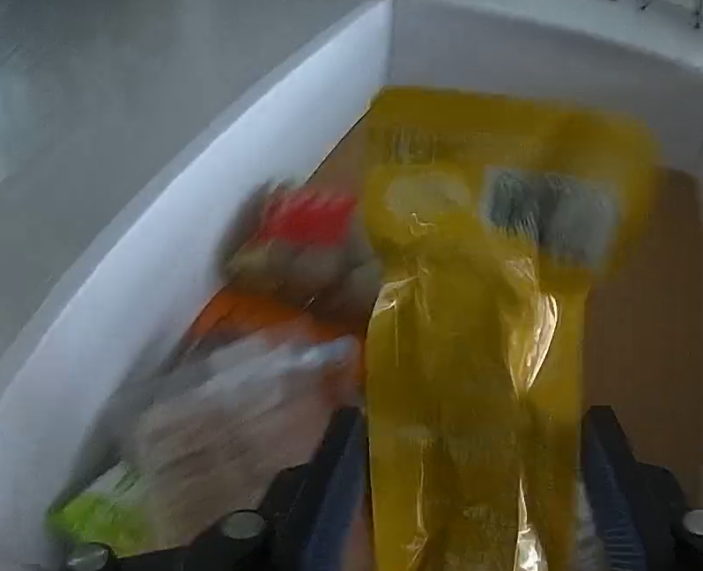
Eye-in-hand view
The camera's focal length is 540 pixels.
In the real scene, the spot at 523,357 and the spot at 546,437 are separated by two centimetres, point to point.
From the spot at 540,199 to the spot at 478,406 it is seven centimetres.
The estimated depth of the spot at 180,102 from the camera is one hundred sixty-nine centimetres.
